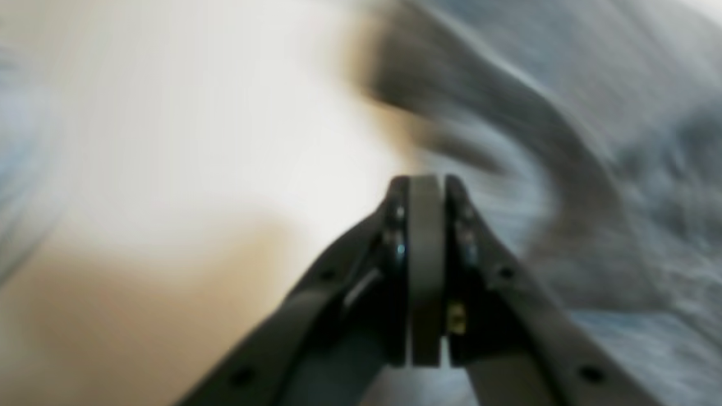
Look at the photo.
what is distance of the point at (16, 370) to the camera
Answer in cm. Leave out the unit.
22.9
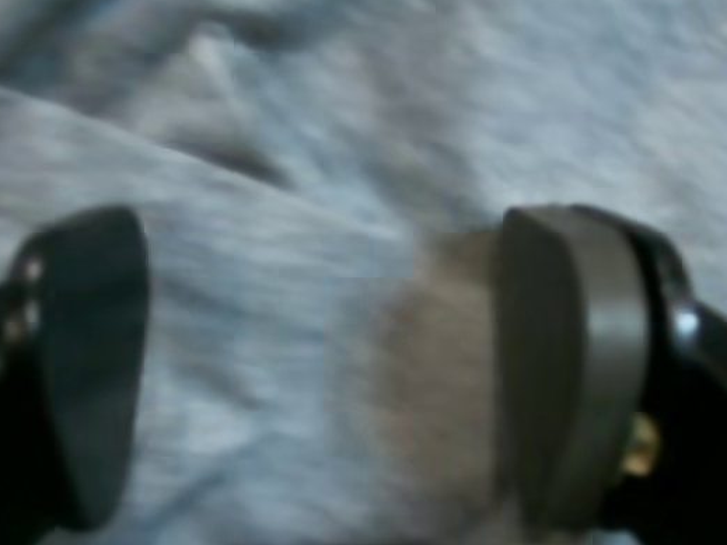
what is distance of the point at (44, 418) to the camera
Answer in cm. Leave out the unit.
8.2
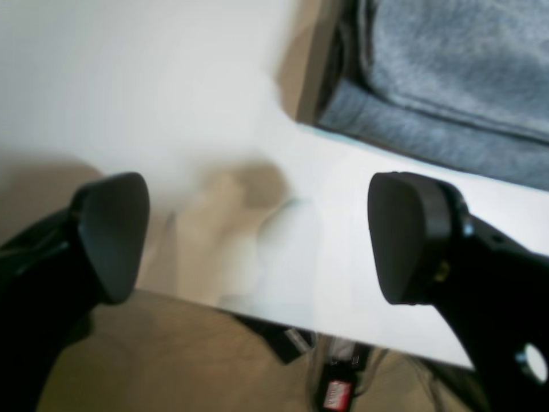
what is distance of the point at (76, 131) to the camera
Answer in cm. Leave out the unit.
14.2
